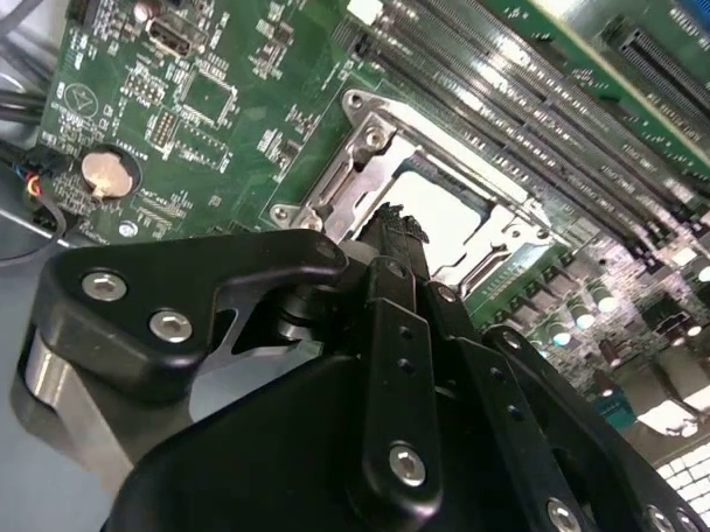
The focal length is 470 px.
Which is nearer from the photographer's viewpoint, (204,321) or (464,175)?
(204,321)

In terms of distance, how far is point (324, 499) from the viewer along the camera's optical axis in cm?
6.0

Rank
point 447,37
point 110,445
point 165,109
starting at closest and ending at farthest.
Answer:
1. point 110,445
2. point 447,37
3. point 165,109

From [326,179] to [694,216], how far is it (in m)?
0.139

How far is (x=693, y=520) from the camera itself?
0.263 ft

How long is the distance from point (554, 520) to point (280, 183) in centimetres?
15.2

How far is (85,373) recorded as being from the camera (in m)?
0.069

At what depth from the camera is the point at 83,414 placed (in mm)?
68

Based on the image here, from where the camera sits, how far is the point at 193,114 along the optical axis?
0.173m

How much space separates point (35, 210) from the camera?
0.193 metres

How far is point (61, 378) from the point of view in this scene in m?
0.071

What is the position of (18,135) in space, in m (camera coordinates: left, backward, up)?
(0.145, -0.199, 0.056)

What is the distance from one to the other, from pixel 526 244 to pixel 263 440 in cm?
15.9

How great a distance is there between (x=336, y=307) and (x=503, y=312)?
12.7 centimetres

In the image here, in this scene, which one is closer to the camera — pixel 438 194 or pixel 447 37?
pixel 447 37

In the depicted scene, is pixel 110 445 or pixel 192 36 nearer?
pixel 110 445

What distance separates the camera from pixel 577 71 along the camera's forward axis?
14.0 centimetres

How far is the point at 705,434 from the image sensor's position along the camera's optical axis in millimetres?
207

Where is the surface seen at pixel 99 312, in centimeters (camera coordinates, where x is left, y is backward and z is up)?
(3.7, -6.6, -0.7)

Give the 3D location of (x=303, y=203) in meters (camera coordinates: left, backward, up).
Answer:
(0.021, -0.189, 0.025)

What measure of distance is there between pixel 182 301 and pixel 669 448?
0.241m

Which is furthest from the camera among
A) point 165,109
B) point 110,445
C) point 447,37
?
point 165,109

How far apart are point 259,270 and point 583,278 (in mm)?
160
